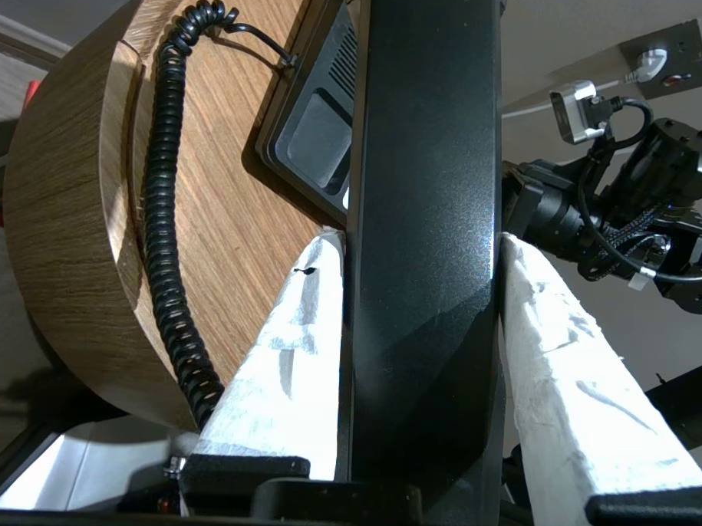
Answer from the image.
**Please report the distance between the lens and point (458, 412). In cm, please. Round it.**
It's 9 cm away.

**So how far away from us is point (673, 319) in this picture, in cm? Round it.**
The depth is 85 cm.

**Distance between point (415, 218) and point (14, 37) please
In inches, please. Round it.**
roughly 32 in

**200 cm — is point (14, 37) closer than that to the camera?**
Yes.

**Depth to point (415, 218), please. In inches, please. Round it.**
About 4 in.

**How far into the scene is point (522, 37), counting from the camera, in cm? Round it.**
That's 66 cm.

